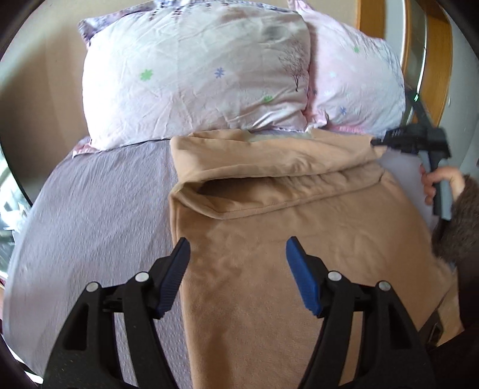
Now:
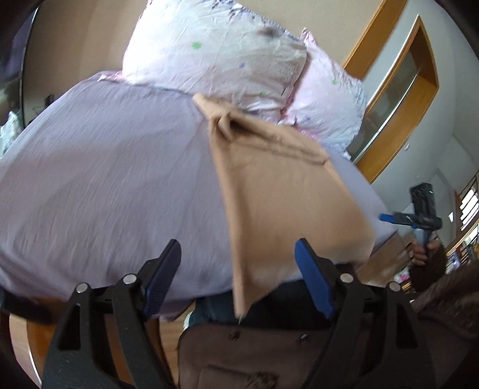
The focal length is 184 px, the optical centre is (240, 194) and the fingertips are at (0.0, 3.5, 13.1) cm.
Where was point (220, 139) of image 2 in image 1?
[194, 225]
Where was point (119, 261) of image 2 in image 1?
out of view
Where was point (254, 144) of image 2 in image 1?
[261, 206]
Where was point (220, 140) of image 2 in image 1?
[194, 226]
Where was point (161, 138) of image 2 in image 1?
[114, 250]
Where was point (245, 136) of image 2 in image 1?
[240, 197]
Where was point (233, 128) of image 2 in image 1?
[211, 193]
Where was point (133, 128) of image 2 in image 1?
[86, 239]
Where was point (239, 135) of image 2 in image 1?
[228, 201]
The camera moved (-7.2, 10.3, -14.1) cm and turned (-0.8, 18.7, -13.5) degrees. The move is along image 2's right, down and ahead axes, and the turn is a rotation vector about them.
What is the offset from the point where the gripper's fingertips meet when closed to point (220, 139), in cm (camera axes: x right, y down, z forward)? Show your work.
Match in image 1: (194, 225)
Lens distortion: small
Corrected for the turn = (194, 225) rotated by (0.8, -18.7, 13.5) degrees = (115, 206)
Shift in x = 115 - 220 = -105 px
Pixels from centre = 115 - 240 = -125 px
Depth = (focal length * move right - pixels from centre * move ahead) / shift = (184 * (-7.2) - (-125) * (-14.1)) / (-105) = (-1324.8 - 1762.5) / (-105) = -3087.3 / (-105) = 29.4 cm
Right of the camera: about -3.3 cm
Down from the camera: about -9.1 cm
Offset = (right, down, depth) - fingertips = (-3.3, -9.1, 29.4) - (0.0, 3.5, 13.1) = (-3.3, -12.6, 16.3) cm
Would closing now pinch that exact spot? no
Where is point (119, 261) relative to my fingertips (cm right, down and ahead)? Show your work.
Match in image 1: out of view, so can't triangulate
Depth by eye: about 11.8 cm
Right of the camera: about -9.8 cm
Down from the camera: about 5.3 cm
Offset = (right, down, depth) - fingertips = (-9.8, 5.3, 11.8) - (0.0, 3.5, 13.1) = (-9.8, 1.8, -1.3) cm
Would closing now pinch that exact spot? no
